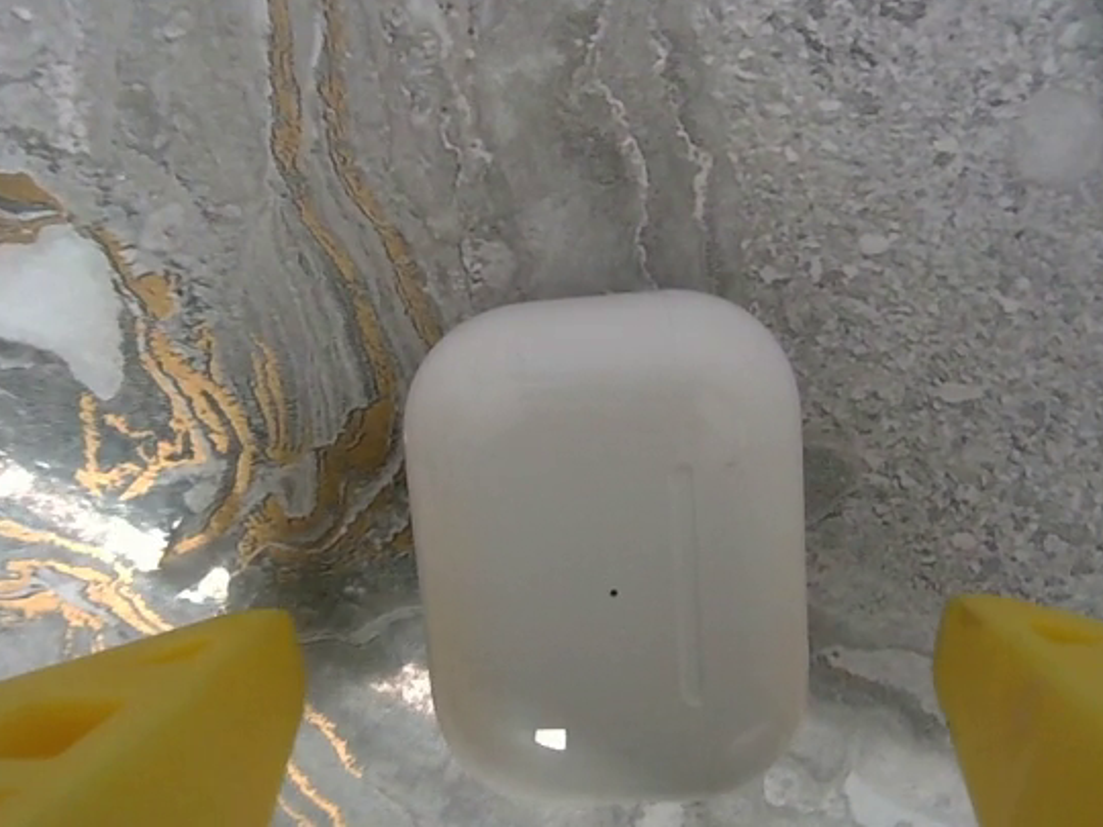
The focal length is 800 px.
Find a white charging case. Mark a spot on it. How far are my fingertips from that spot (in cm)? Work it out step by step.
Where the fingertips would meet: pixel (619, 638), depth ≈ 9.4 cm
White charging case: pixel (603, 444), depth ≈ 8.3 cm
Forward = object depth - fingertip depth = 8.3 - 9.4 = -1.1 cm
Right of the fingertips ≈ -0.2 cm
Down from the fingertips ≈ -2.4 cm
Distance = √(forward² + right² + down²) = √((-1.1)² + (-0.2)² + (-2.4)²) = 2.6 cm
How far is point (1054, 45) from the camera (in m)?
0.10
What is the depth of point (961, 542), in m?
0.11
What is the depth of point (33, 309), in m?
0.10
